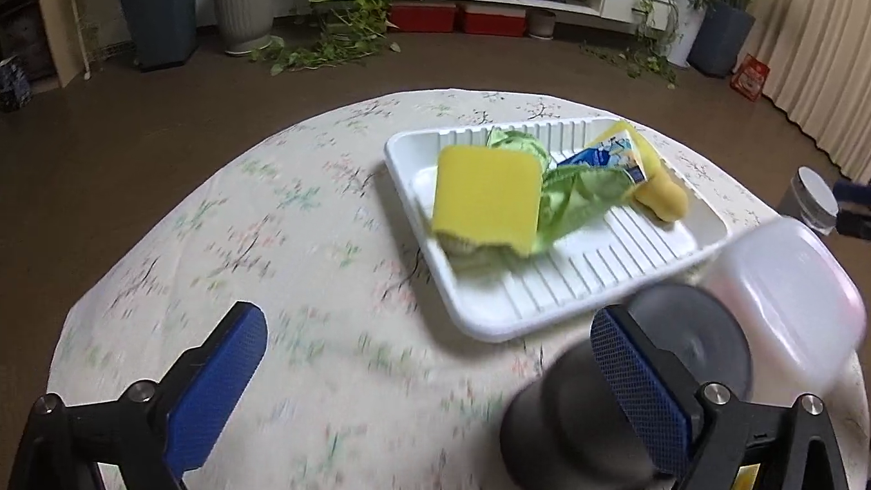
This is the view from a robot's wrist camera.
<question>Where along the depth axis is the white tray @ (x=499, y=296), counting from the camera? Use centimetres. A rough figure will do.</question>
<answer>Approx. 25 cm</answer>
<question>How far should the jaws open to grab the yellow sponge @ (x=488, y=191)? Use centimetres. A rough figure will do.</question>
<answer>Approx. 6 cm</answer>
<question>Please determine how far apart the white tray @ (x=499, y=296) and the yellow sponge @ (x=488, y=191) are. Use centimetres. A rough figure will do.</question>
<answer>Approx. 7 cm</answer>
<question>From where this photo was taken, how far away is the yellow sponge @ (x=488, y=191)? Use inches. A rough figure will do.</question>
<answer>Approx. 9 in</answer>
